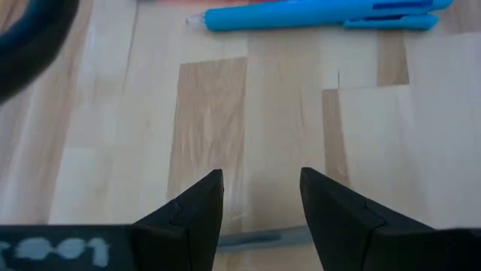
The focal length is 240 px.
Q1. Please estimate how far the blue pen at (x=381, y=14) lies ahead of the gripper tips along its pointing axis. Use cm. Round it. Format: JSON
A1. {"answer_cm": 5}

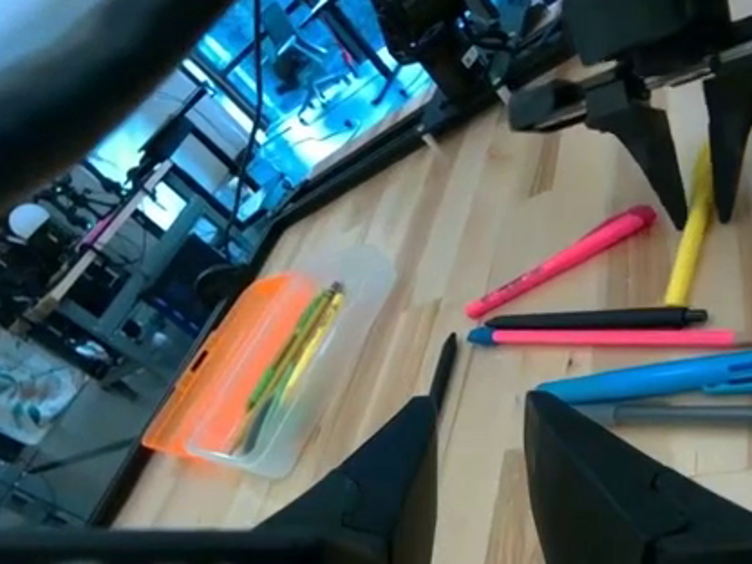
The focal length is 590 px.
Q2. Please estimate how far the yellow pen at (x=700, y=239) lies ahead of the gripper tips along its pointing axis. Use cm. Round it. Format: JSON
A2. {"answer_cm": 21}

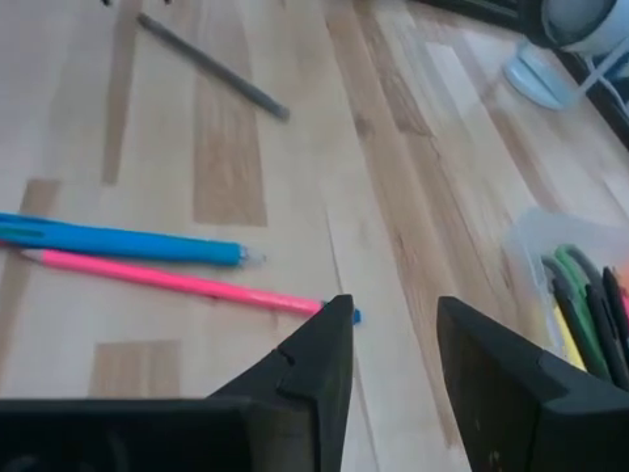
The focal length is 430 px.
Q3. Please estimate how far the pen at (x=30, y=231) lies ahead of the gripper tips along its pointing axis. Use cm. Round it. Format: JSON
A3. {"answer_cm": 10}

